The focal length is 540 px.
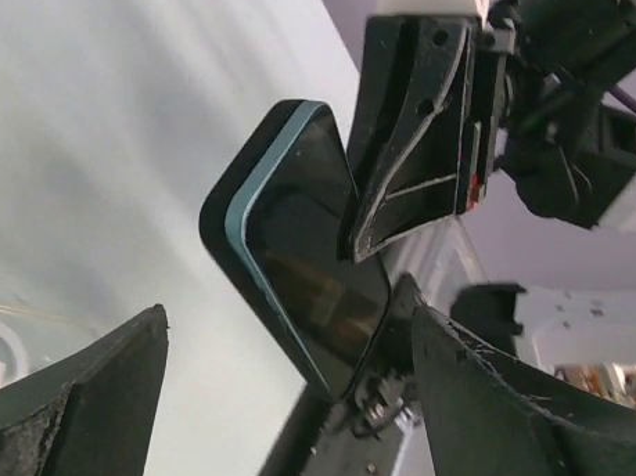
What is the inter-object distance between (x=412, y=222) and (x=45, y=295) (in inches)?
8.42

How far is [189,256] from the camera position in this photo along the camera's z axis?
40.1cm

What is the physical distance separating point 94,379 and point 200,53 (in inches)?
16.12

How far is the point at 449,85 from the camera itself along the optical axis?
266mm

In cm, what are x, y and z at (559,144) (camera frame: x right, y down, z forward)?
(14.6, -5.7, 33.5)

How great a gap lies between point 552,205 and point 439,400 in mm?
271

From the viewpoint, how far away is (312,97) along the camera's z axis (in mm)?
580

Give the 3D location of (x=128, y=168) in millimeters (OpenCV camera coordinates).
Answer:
(-133, -49, 373)

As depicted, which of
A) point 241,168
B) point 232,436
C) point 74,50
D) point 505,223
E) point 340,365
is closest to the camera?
point 241,168

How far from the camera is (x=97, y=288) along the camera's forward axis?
33.5 cm

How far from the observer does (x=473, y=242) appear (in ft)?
2.830

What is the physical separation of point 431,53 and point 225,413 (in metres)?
0.285

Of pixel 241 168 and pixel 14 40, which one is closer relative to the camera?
pixel 241 168

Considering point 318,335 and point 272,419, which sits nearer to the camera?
point 318,335

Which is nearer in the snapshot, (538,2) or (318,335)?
(318,335)

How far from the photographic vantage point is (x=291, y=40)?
0.572 meters

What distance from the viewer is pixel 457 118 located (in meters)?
0.278

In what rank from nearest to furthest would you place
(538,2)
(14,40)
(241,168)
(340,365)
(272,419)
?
(241,168)
(340,365)
(538,2)
(14,40)
(272,419)

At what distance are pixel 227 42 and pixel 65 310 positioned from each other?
288mm

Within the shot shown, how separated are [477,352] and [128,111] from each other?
34.2cm

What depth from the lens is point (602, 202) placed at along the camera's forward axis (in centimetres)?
35.7

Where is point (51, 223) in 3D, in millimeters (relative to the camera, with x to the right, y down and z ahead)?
(-161, -9, 319)

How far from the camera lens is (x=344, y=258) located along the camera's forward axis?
10.19 inches
